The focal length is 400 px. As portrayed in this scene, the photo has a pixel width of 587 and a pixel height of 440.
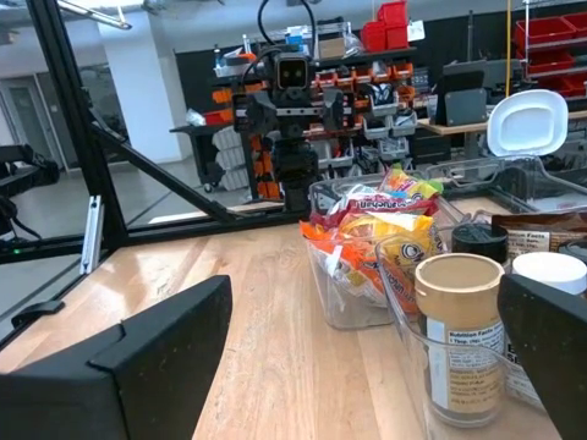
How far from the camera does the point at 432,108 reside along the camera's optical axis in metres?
2.391

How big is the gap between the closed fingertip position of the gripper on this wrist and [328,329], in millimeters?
327

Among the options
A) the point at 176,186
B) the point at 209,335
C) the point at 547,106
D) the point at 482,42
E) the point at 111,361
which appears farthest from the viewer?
the point at 482,42

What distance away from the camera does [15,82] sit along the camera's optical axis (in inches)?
200.34

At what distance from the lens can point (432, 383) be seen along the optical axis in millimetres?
262

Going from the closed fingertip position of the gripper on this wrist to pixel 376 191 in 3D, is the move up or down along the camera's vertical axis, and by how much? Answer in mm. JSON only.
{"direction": "up", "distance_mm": 58}

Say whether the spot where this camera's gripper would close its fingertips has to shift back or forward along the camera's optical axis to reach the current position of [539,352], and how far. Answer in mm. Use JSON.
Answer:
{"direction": "back", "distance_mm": 25}

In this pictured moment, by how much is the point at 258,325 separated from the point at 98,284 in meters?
0.328

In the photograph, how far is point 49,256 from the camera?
81.3 cm

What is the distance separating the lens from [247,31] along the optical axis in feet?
15.643

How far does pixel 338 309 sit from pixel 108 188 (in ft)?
1.818

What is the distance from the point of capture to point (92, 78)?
16.868 feet

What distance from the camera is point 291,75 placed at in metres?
0.595

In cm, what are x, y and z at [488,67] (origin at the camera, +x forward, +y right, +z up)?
(222.1, 114.7, 89.5)

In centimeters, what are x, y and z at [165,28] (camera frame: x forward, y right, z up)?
(488.8, -152.4, 230.3)

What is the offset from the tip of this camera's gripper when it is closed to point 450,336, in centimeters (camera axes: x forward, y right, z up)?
(13.6, 8.1, -5.5)

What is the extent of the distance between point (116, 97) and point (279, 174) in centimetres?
515.9

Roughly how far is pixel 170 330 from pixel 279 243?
1.995 feet

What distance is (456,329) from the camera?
0.240 meters

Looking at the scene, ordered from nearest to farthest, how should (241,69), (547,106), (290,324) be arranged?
1. (290,324)
2. (547,106)
3. (241,69)

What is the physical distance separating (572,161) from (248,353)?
7.168 feet

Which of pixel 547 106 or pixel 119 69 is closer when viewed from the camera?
pixel 547 106

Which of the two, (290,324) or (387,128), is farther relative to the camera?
(387,128)

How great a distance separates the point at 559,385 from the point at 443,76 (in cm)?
240.4

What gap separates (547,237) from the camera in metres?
0.302

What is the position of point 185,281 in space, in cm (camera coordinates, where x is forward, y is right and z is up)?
(59.7, -15.8, -9.1)
